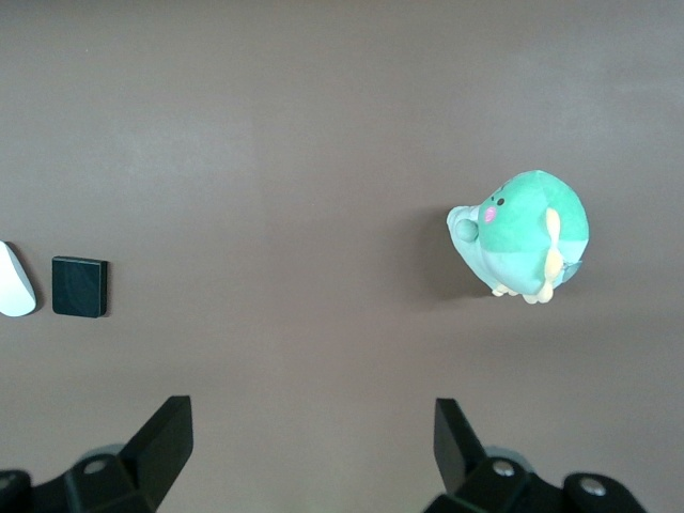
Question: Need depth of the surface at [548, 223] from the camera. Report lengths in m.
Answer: ~0.38 m

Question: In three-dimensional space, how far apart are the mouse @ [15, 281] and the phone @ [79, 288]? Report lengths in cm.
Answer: ~10 cm

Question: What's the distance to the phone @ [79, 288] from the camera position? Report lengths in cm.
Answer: ~59 cm

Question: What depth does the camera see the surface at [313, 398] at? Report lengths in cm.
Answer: ~62 cm

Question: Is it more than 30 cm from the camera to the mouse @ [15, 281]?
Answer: yes

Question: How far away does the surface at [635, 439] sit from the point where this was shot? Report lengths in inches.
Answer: ~24 in

